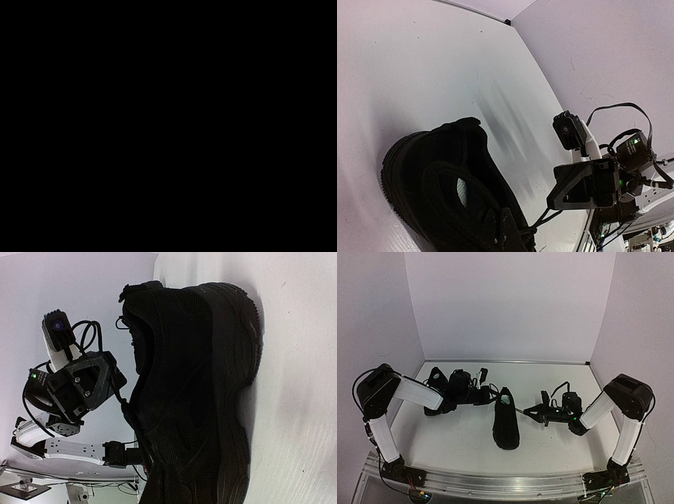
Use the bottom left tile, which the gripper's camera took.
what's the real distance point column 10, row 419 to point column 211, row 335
Best guess: 93.4 centimeters.

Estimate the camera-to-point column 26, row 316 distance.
Somewhere near 57.6 centimeters.

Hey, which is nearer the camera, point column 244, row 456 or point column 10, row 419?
The closer one is point column 244, row 456.

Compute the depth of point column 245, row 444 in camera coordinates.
Point column 245, row 444 sits about 14.7 centimeters away.

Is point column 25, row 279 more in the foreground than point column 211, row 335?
No

